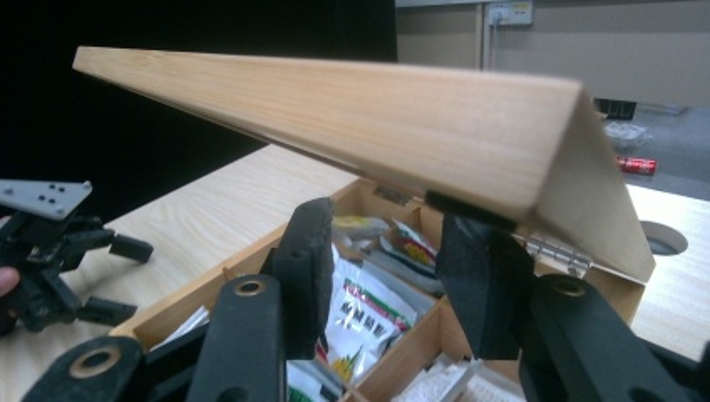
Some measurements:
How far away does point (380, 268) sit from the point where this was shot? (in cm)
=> Point (380, 268) sits about 24.0cm away.
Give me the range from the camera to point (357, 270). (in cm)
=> 23.7cm.
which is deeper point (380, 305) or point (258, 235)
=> It would be point (258, 235).
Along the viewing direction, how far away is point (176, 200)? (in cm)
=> It's roughly 52.9cm from the lens.
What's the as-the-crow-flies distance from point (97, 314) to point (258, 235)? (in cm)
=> Roughly 16.8cm in a straight line.
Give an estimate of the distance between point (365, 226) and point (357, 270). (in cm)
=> approx 6.4cm
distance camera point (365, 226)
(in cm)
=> Maybe 29.5cm.
